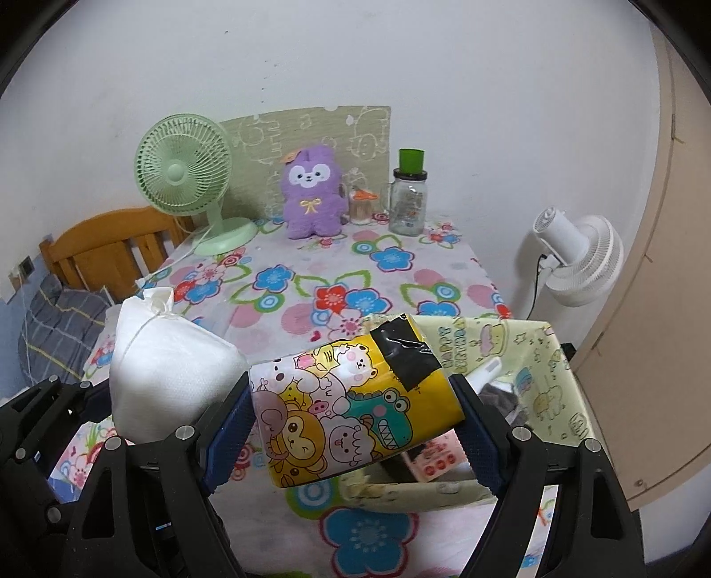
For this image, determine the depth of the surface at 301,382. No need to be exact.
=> 10 cm.
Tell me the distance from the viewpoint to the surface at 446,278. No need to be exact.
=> 46 cm.
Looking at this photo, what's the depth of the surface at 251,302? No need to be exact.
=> 42 cm.
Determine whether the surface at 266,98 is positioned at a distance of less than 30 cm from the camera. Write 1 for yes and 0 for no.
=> 0
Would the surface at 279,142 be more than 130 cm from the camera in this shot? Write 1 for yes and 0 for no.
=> 0
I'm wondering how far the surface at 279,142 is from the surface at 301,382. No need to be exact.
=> 65 cm.
